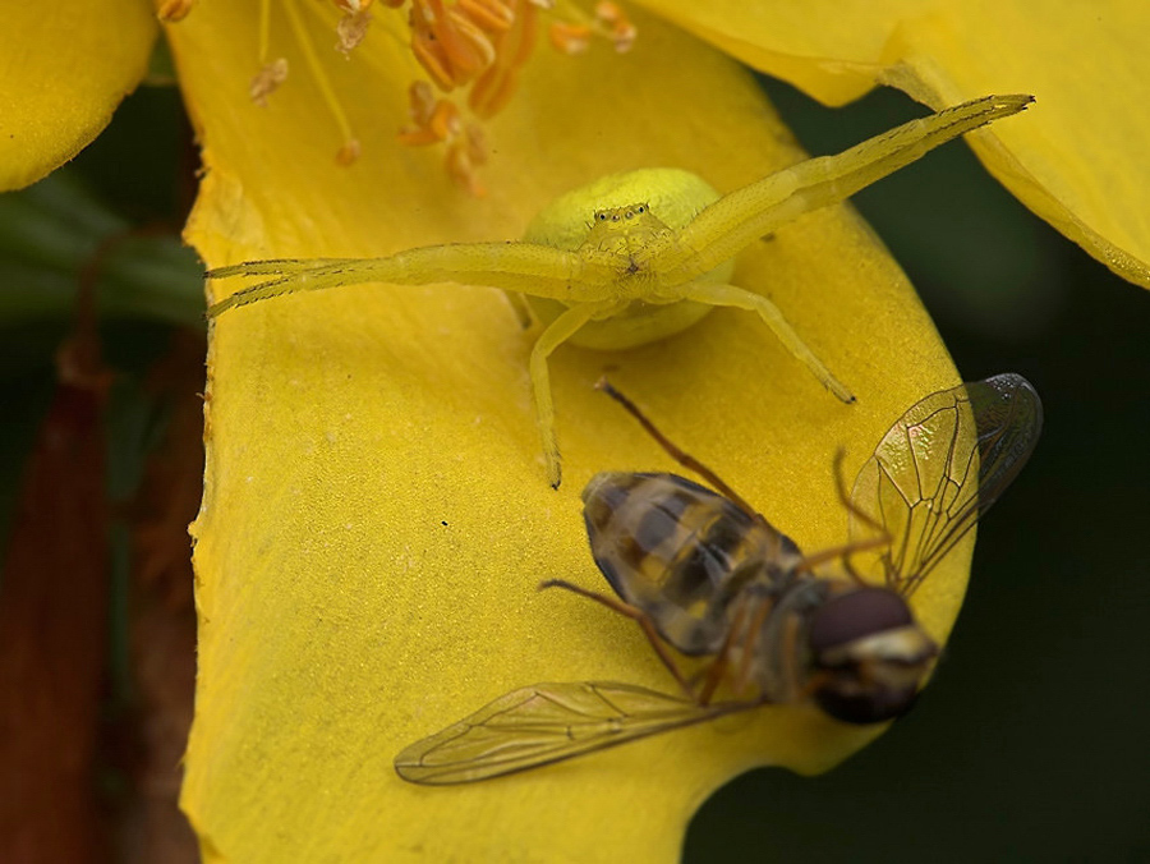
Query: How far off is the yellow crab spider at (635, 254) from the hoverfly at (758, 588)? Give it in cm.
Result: 0.9 centimetres
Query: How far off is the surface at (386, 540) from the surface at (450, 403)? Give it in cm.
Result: 0.5 centimetres
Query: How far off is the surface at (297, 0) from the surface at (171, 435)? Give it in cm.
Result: 1.2 centimetres
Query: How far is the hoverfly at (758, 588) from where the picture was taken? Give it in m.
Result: 0.055 metres
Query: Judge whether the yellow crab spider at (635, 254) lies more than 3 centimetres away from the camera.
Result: Yes
